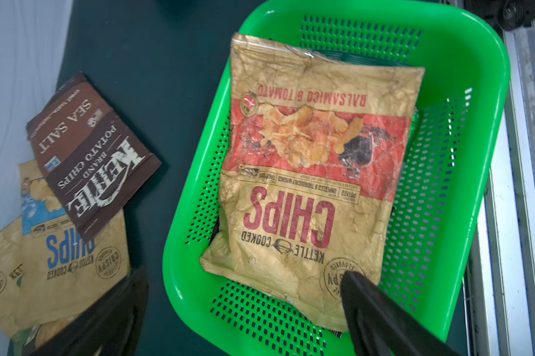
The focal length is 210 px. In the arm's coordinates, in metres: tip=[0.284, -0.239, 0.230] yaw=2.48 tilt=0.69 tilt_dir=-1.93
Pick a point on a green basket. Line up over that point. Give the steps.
Green basket: pixel (479, 52)
Going straight down, the gripper lands at: (276, 237)
Gap right in the image ≈ 0.198 m
Gap up in the image ≈ 0.166 m
Image right, in the arm's axes = (cos(yaw), sin(yaw)) = (cos(2.48), sin(2.48)) = (-0.789, 0.614)
Image up, in the arm's axes = (-sin(yaw), cos(yaw)) = (-0.614, -0.789)
Move = gap right * image right + gap up * image up = 0.198 * (-0.789, 0.614) + 0.166 * (-0.614, -0.789) = (-0.258, -0.009) m
Target = tip + move = (0.284, -0.239) + (-0.258, -0.009) = (0.026, -0.248) m
Length of the move = sqrt((-0.258)^2 + (-0.009)^2) = 0.258 m
Lined up to begin with (within 0.02 m)? 0.258 >= 0.02, so no
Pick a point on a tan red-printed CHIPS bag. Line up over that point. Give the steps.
Tan red-printed CHIPS bag: pixel (309, 179)
Going straight down, the gripper lands at: (276, 237)
Gap right in the image ≈ 0.041 m
Gap up in the image ≈ 0.063 m
Image right, in the arm's axes = (cos(yaw), sin(yaw)) = (cos(2.48), sin(2.48)) = (-0.789, 0.614)
Image up, in the arm's axes = (-sin(yaw), cos(yaw)) = (-0.614, -0.789)
Move = gap right * image right + gap up * image up = 0.041 * (-0.789, 0.614) + 0.063 * (-0.614, -0.789) = (-0.071, -0.025) m
Target = tip + move = (0.284, -0.239) + (-0.071, -0.025) = (0.213, -0.264) m
Length of the move = sqrt((-0.071)^2 + (-0.025)^2) = 0.075 m
Lined up to begin with (within 0.02 m)? 0.075 >= 0.02, so no
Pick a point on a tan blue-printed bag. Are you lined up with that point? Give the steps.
Tan blue-printed bag: pixel (58, 252)
Going straight down, the gripper lands at: (276, 237)
Gap right in the image ≈ -0.362 m
Gap up in the image ≈ -0.036 m
Image right, in the arm's axes = (cos(yaw), sin(yaw)) = (cos(2.48), sin(2.48)) = (-0.789, 0.614)
Image up, in the arm's axes = (-sin(yaw), cos(yaw)) = (-0.614, -0.789)
Move = gap right * image right + gap up * image up = -0.362 * (-0.789, 0.614) + (-0.036) * (-0.614, -0.789) = (0.308, -0.194) m
Target = tip + move = (0.284, -0.239) + (0.308, -0.194) = (0.592, -0.433) m
Length of the move = sqrt(0.308^2 + (-0.194)^2) = 0.364 m
Lined up (within 0.02 m)? 0.364 >= 0.02, so no
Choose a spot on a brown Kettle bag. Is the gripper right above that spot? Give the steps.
Brown Kettle bag: pixel (90, 157)
Going straight down, the gripper lands at: (276, 237)
Gap right in the image ≈ -0.307 m
Gap up in the image ≈ 0.111 m
Image right, in the arm's axes = (cos(yaw), sin(yaw)) = (cos(2.48), sin(2.48)) = (-0.789, 0.614)
Image up, in the arm's axes = (-sin(yaw), cos(yaw)) = (-0.614, -0.789)
Move = gap right * image right + gap up * image up = -0.307 * (-0.789, 0.614) + 0.111 * (-0.614, -0.789) = (0.174, -0.276) m
Target = tip + move = (0.284, -0.239) + (0.174, -0.276) = (0.458, -0.515) m
Length of the move = sqrt(0.174^2 + (-0.276)^2) = 0.326 m
Lined up (within 0.02 m)? 0.326 >= 0.02, so no
